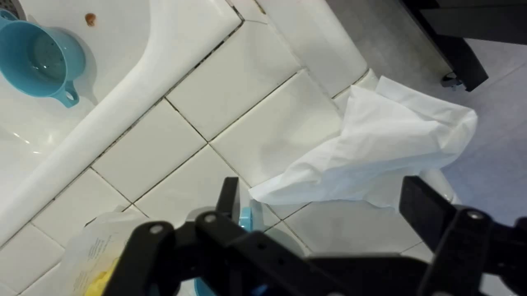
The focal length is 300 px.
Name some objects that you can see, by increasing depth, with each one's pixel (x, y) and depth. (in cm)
white cloth: [391, 132]; 21.7 cm
clear plastic bag: [93, 252]; 31.9 cm
white sink: [136, 51]; 41.5 cm
blue cup: [38, 61]; 41.5 cm
black metal cart: [446, 23]; 79.9 cm

